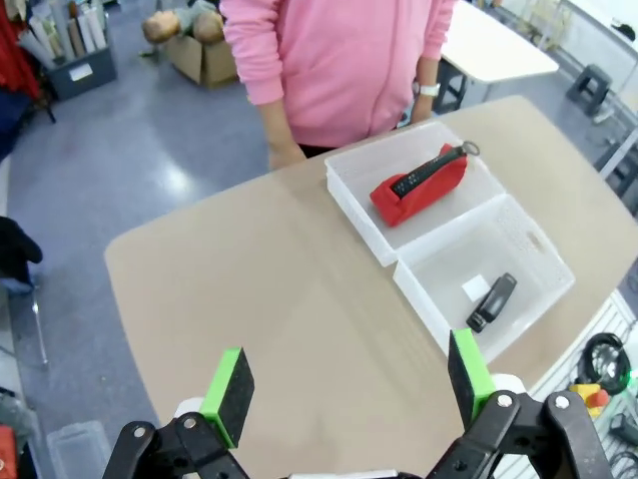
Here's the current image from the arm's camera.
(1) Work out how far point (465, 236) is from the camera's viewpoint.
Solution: The picture puts point (465, 236) at a depth of 25.9 inches.
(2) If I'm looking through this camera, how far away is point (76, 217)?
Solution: Looking through the camera, point (76, 217) is about 65.0 inches away.
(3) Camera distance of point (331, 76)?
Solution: Point (331, 76) is at a depth of 27.7 inches.
